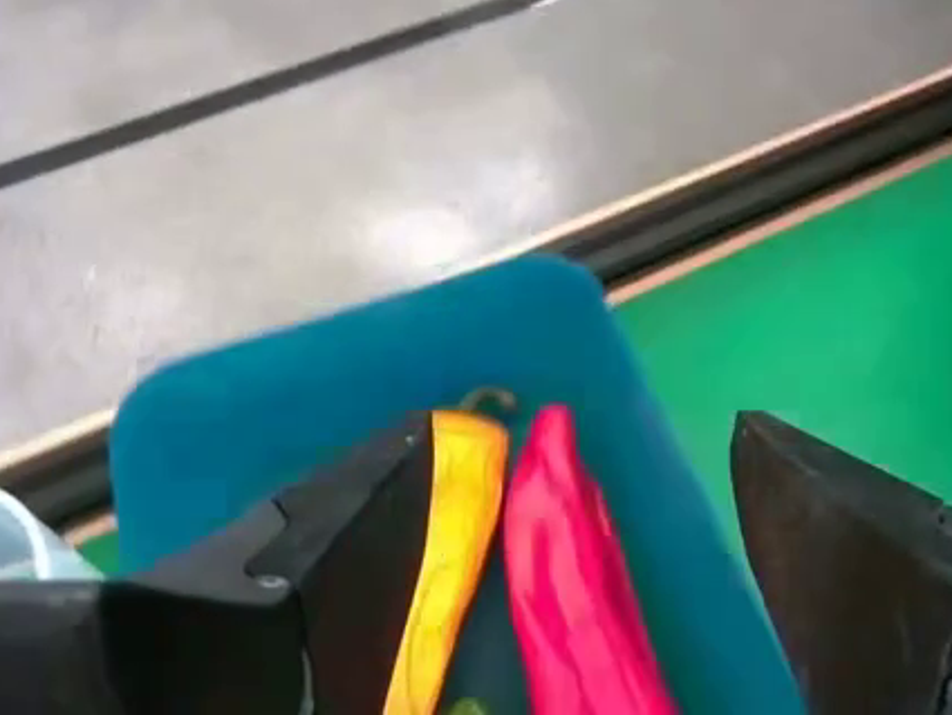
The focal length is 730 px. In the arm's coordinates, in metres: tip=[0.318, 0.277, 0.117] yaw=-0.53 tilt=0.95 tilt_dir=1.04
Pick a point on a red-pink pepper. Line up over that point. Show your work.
Red-pink pepper: at (567, 559)
Where the gripper would land: (563, 591)
Offset right in the image ≈ 0.003 m
Offset up in the image ≈ 0.007 m
Image right, in the arm's axes = (cos(yaw), sin(yaw)) = (cos(-0.53), sin(-0.53)) = (0.863, -0.506)
Image up, in the arm's axes = (-sin(yaw), cos(yaw)) = (0.506, 0.863)
Move = offset right × image right + offset up × image up = 0.003 × (0.863, -0.506) + 0.007 × (0.506, 0.863) = (0.006, 0.005) m
New position = tip + move = (0.318, 0.277) + (0.006, 0.005) = (0.324, 0.282) m
Distance to move = √(0.006² + 0.005²) = 0.008 m
Lined up to begin with (within 0.02 m)? 0.008 < 0.02, so yes
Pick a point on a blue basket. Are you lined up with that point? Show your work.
Blue basket: at (245, 413)
Where the gripper would land: (563, 591)
Offset right in the image ≈ -0.093 m
Offset up in the image ≈ 0.054 m
Image right, in the arm's axes = (cos(yaw), sin(yaw)) = (cos(-0.53), sin(-0.53)) = (0.863, -0.506)
Image up, in the arm's axes = (-sin(yaw), cos(yaw)) = (0.506, 0.863)
Move = offset right × image right + offset up × image up = -0.093 × (0.863, -0.506) + 0.054 × (0.506, 0.863) = (-0.053, 0.094) m
New position = tip + move = (0.318, 0.277) + (-0.053, 0.094) = (0.265, 0.371) m
Distance to move = √((-0.053)² + 0.094²) = 0.108 m
Lined up (within 0.02 m)? 0.108 ≥ 0.02, so no
